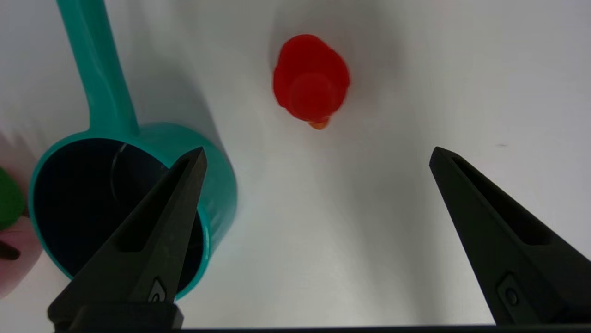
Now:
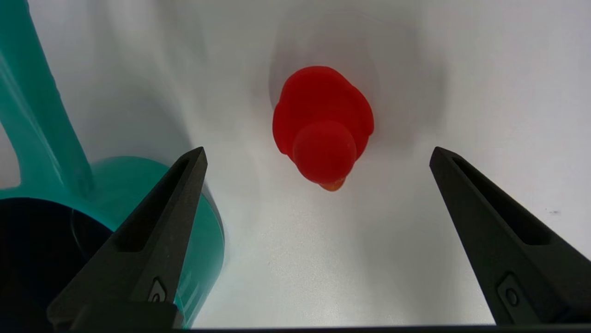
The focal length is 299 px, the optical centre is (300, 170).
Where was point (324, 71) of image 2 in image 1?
[310, 38]
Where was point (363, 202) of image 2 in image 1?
[348, 147]
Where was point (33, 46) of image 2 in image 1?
[105, 22]
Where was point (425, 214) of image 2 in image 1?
[399, 154]
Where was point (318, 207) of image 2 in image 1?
[312, 154]
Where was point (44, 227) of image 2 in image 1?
[92, 183]
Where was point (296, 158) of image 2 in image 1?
[291, 103]
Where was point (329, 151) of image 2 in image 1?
[316, 94]
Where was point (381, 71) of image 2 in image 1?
[354, 39]
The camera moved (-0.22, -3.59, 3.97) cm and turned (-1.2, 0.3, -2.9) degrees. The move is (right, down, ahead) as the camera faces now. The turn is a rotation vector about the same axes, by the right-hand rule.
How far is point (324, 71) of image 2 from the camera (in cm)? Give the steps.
Match in image 1: (310, 38)
Lens distortion: small
With the camera's turn undone = (310, 38) rotated by (1.2, -0.3, 2.9) degrees = (315, 31)
Parallax in y = 31 - 71 = -40 px
Pixels from centre = 31 - 170 = -139 px
Depth = (focal length * move down - pixels from centre * move ahead) / parallax = (299 * (-3.59) - (-139) * 3.97) / (-40) = (-1073.41 - (-551.83)) / (-40) = -521.58 / (-40) = 13.0 cm
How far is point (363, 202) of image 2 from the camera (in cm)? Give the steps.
Match in image 1: (348, 147)
Lens distortion: small
With the camera's turn undone = (348, 147) rotated by (1.2, -0.3, 2.9) degrees = (348, 143)
Parallax in y = 143 - 202 = -59 px
Pixels from centre = 143 - 170 = -27 px
Depth = (focal length * move down - pixels from centre * move ahead) / parallax = (299 * (-3.59) - (-27) * 3.97) / (-59) = (-1073.41 - (-107.19)) / (-59) = -966.22 / (-59) = 16.4 cm
